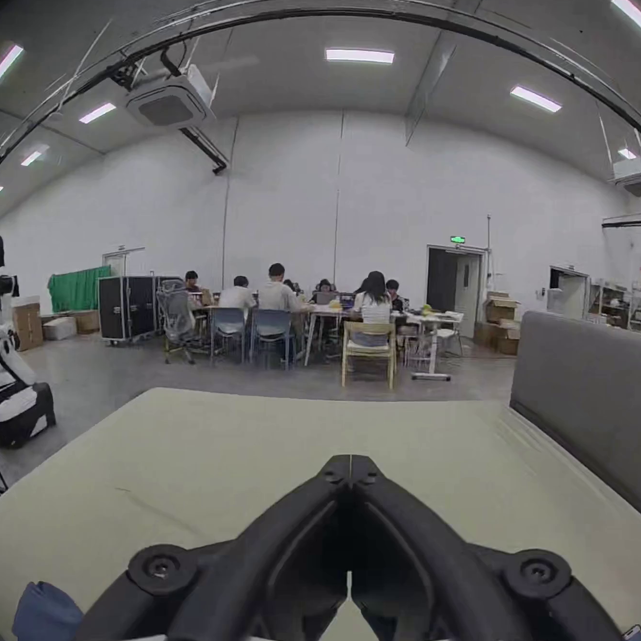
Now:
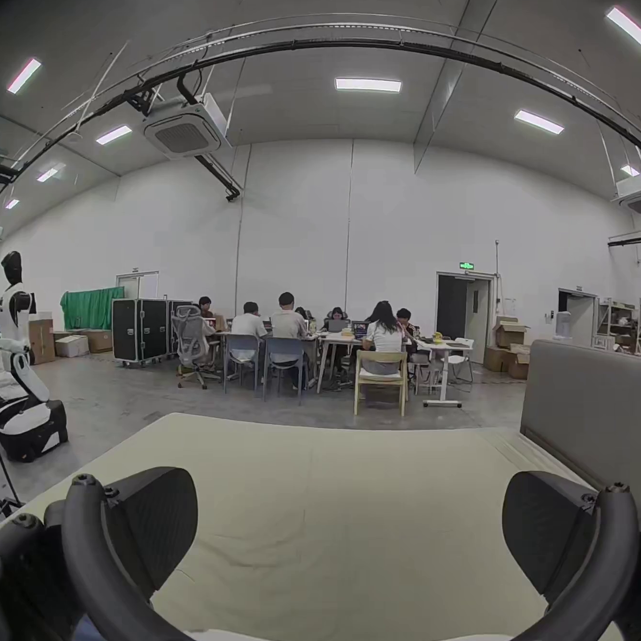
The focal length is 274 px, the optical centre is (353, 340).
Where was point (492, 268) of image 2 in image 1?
[483, 242]
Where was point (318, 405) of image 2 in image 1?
[305, 378]
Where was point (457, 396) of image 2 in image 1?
[447, 369]
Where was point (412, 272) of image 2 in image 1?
[402, 246]
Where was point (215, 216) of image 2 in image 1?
[201, 190]
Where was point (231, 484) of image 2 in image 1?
[210, 459]
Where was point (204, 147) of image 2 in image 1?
[189, 118]
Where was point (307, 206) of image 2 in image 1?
[296, 178]
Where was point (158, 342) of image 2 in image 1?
[145, 319]
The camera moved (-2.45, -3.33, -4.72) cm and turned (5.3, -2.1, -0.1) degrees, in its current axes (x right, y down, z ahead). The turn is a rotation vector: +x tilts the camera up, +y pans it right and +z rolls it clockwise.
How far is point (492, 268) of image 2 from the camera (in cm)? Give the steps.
Same point in image 1: (483, 242)
Lens distortion: too large to triangulate
Depth by eye ≈ 590.3 cm
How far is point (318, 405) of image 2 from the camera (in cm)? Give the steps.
Same point in image 1: (305, 378)
Lens distortion: small
Without the rotation = (305, 378) rotated by (-5.3, 2.1, 0.1) degrees = (314, 404)
Parallax in x = 314 - 318 = -4 px, too small to triangulate
Depth by eye ≈ 314.1 cm
